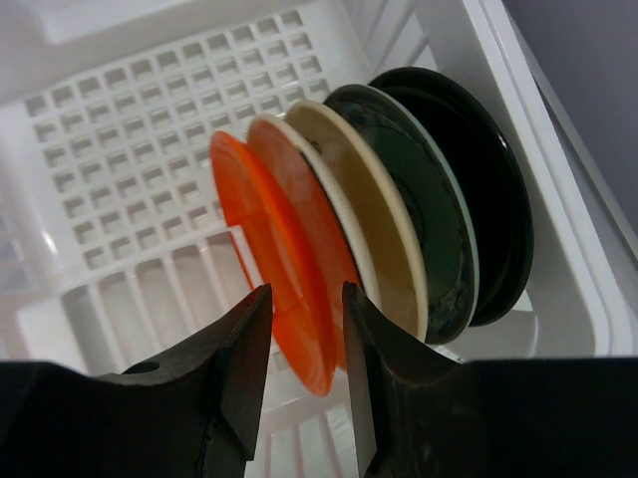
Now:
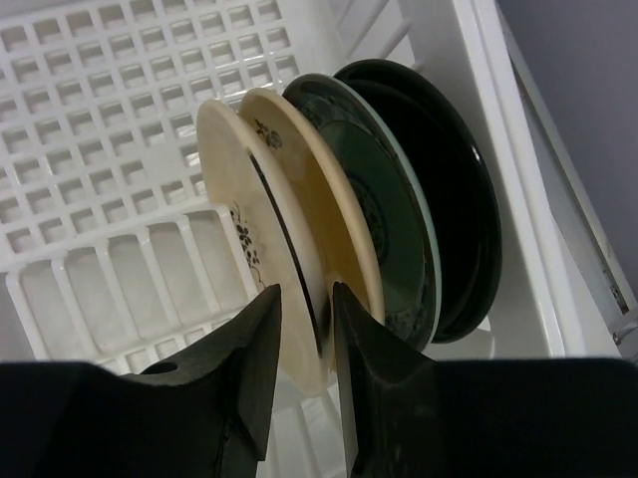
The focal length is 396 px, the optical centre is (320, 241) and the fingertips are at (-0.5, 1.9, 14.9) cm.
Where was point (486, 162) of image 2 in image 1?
[513, 150]
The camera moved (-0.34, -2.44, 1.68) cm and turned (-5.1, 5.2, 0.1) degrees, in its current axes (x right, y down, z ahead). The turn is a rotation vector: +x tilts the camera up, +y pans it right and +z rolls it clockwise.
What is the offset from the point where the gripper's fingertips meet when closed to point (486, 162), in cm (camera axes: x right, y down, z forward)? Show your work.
Same point in image 1: (513, 150)
Lens distortion: small
Without the rotation = (513, 150) rotated by (5.1, -5.2, -0.1) degrees = (474, 116)
Parallax in y = 116 - 162 = -46 px
Pixels from centre = 116 - 241 = -125 px
Depth = (focal length * move down - pixels from centre * move ahead) / parallax = (396 * (-2.44) - (-125) * 1.68) / (-46) = (-966.24 - (-210)) / (-46) = -756.24 / (-46) = 16.4 cm
Right of the camera = (x - centre x) * depth / focal length = (486 - 320) * 16.4 / 396 = 6.9 cm
Down from the camera = (y - centre y) * depth / focal length = (162 - 241) * 16.4 / 396 = -3.3 cm
From the fingertips = (right, down, depth) - fingertips = (6.9, -3.3, 16.4) - (-0.5, 1.9, 14.9) = (7.4, -5.2, 1.5) cm
Between the fingers? no
